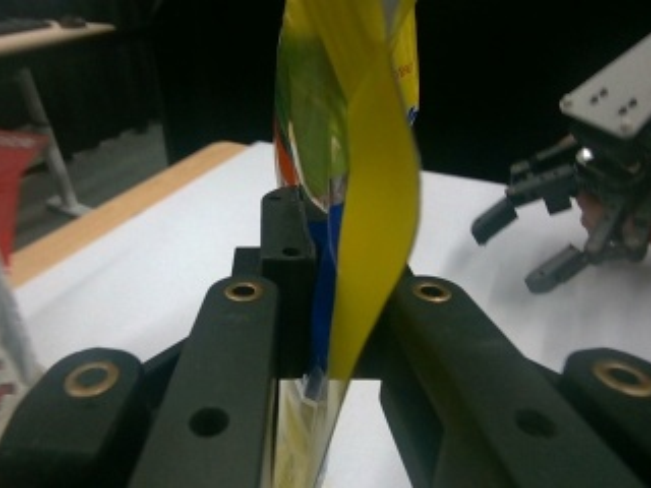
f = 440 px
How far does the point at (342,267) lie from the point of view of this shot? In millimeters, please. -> approx. 75 mm
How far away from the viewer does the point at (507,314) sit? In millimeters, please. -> approx. 382 mm
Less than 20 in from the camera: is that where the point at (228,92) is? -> no
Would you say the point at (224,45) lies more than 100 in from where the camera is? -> no
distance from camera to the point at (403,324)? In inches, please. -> approx. 3.0 in
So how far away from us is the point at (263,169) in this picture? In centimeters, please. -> approx. 62.4 cm
